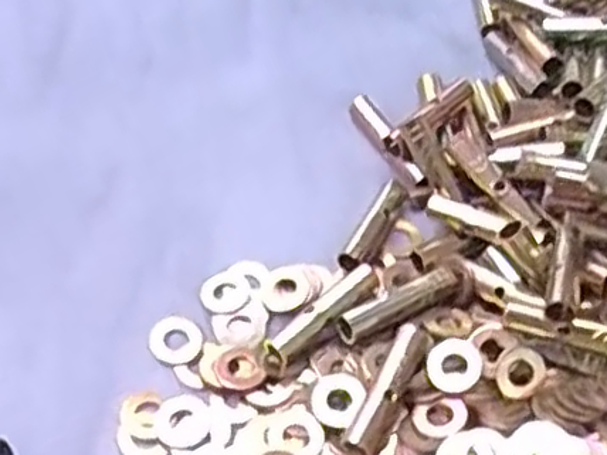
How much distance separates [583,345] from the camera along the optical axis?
0.276 m

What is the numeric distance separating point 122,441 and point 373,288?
0.093 meters

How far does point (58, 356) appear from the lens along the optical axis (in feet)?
0.932

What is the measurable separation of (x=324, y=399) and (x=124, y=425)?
0.198 feet

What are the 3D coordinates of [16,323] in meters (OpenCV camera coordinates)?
(-0.088, 0.030, 0.287)

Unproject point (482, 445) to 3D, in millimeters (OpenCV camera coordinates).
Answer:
(52, 64, 265)

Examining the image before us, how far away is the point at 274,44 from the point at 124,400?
159mm

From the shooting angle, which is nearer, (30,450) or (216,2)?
(30,450)

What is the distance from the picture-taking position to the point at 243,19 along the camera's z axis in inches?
14.85

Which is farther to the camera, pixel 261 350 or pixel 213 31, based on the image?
pixel 213 31

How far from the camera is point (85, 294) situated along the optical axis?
29.6cm

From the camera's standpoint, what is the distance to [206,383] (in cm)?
28.8

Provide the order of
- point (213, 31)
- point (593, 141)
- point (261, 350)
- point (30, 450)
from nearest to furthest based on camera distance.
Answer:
point (30, 450) → point (261, 350) → point (593, 141) → point (213, 31)

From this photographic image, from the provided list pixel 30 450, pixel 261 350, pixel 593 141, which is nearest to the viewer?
pixel 30 450

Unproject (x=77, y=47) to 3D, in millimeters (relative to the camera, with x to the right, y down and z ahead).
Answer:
(-83, -66, 348)

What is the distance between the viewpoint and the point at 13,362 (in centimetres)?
27.9

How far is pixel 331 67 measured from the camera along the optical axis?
1.218 feet

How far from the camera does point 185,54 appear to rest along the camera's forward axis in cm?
35.8

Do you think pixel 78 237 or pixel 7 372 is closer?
pixel 7 372

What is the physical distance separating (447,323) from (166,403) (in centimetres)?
9.4

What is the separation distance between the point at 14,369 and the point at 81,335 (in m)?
0.022

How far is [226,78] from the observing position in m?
0.356

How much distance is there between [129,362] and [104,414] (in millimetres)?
20
